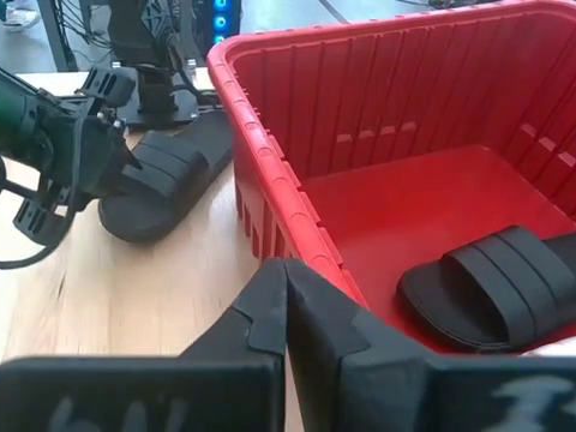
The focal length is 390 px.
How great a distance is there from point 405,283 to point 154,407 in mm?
400

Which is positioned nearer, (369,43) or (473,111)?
(369,43)

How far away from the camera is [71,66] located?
1.594 metres

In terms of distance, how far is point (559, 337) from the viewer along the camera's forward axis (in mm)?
414

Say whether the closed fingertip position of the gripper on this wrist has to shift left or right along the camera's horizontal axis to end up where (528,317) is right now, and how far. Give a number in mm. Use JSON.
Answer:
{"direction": "right", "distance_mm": 216}

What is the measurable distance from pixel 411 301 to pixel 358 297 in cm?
21.9

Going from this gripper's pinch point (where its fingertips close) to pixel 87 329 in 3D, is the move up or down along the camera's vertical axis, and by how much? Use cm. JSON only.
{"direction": "down", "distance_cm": 9.4}

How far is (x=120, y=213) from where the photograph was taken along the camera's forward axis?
435 millimetres

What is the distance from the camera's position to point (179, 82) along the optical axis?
60.6 cm

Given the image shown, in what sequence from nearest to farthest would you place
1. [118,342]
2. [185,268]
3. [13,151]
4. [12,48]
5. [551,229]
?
[13,151] < [118,342] < [185,268] < [551,229] < [12,48]

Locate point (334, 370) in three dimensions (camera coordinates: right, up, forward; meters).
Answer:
(0.007, -0.025, 0.064)

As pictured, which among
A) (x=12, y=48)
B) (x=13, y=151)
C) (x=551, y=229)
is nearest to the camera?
(x=13, y=151)

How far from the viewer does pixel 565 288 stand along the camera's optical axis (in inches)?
14.96

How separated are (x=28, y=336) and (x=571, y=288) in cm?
51.5

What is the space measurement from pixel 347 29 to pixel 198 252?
29.7 cm

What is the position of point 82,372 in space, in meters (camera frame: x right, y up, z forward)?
(-0.018, -0.014, 0.032)

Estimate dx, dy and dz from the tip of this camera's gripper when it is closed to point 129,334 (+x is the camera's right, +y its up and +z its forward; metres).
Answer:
(-0.158, -0.099, 0.261)

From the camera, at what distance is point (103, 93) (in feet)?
1.157

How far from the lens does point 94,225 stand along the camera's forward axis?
457 millimetres

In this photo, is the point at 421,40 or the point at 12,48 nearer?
the point at 421,40

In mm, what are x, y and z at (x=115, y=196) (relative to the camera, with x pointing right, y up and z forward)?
(-208, 24, 450)

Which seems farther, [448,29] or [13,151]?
[448,29]

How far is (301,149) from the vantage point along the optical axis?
0.506 meters

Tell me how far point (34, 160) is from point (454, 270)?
0.406m

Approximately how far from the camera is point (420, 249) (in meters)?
0.484

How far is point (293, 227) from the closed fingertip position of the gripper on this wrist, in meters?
0.116

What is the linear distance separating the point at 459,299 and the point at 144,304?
0.316 m
